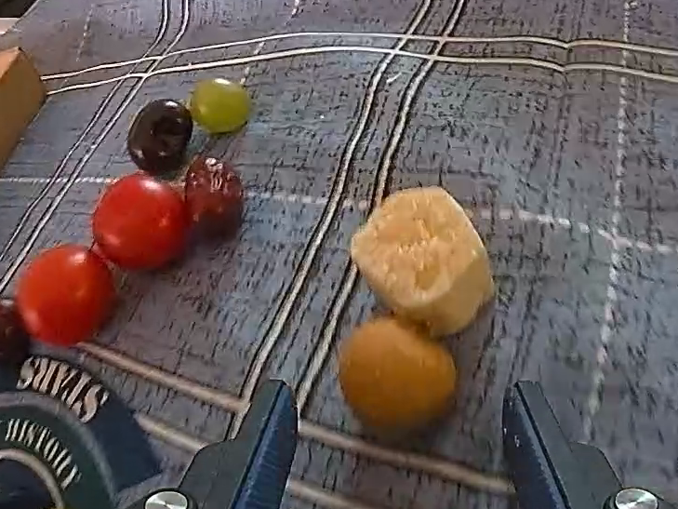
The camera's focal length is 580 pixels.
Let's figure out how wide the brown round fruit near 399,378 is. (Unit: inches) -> About 1 inch.
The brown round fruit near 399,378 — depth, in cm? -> About 12 centimeters.
